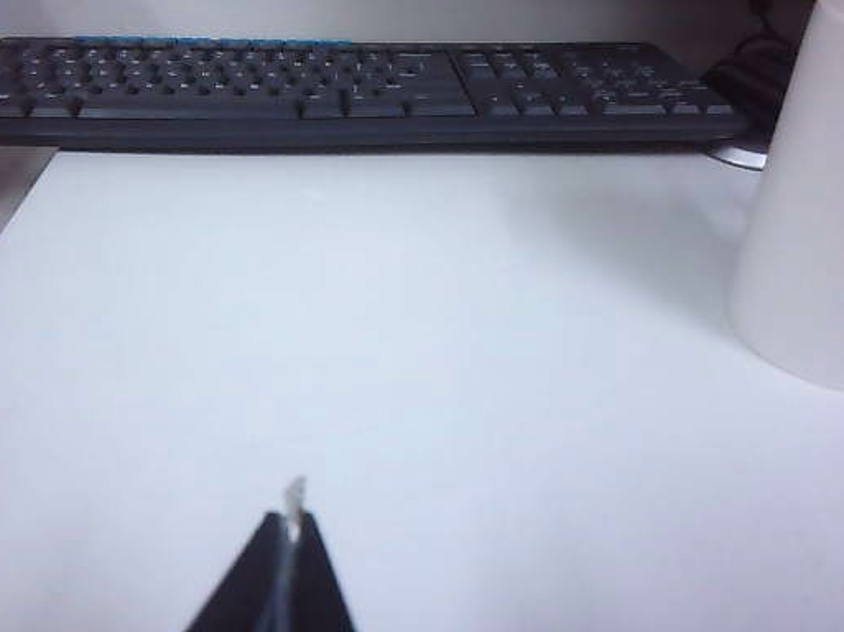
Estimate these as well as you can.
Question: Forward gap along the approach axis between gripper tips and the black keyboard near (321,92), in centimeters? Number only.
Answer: 34.2

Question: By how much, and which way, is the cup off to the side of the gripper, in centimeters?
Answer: right by 15.5

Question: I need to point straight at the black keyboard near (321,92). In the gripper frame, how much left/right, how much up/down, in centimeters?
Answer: left by 1.9 / down by 5.2

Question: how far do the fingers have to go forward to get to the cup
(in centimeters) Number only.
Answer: 15.8

